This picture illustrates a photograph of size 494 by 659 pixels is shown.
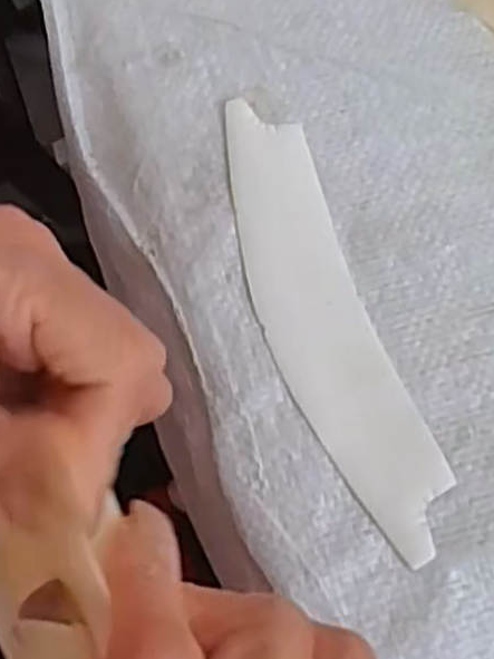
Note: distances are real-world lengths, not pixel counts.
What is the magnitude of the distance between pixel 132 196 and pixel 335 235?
2.88 inches

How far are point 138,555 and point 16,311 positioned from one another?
0.190 ft

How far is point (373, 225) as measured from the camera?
0.910ft

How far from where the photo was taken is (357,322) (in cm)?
27.2

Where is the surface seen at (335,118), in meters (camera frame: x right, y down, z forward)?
(0.032, -0.076, 0.284)

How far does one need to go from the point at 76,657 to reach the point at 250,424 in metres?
0.098

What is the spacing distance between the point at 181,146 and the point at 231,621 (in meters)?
0.157

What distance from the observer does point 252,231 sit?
276 millimetres

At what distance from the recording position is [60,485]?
163 mm

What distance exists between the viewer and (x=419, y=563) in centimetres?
25.6

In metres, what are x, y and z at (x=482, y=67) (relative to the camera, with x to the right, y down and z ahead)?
(0.087, -0.097, 0.287)

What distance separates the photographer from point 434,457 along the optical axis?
263mm

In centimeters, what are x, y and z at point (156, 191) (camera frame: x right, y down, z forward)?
(-3.2, -4.9, 28.1)

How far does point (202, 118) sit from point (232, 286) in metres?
0.062

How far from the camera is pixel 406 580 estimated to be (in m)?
0.257

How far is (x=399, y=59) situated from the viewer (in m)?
0.288

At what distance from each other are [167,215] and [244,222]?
27 mm

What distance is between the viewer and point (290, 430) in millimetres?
266
